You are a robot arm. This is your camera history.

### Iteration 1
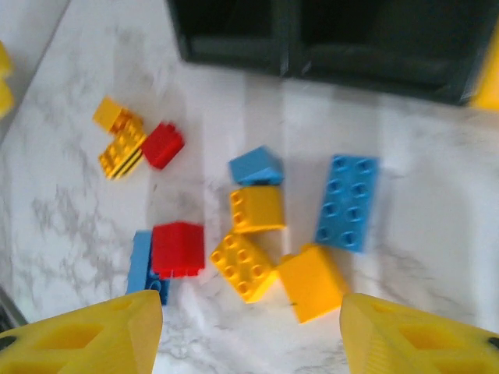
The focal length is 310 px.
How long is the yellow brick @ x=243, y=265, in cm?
approximately 5.0 cm

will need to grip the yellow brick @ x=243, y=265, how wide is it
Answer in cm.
approximately 3.4 cm


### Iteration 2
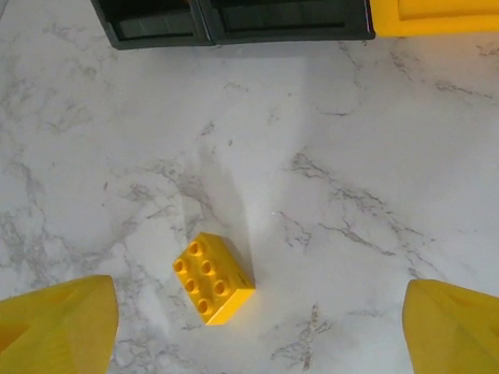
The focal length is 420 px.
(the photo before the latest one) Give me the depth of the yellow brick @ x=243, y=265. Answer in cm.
approximately 22.4 cm

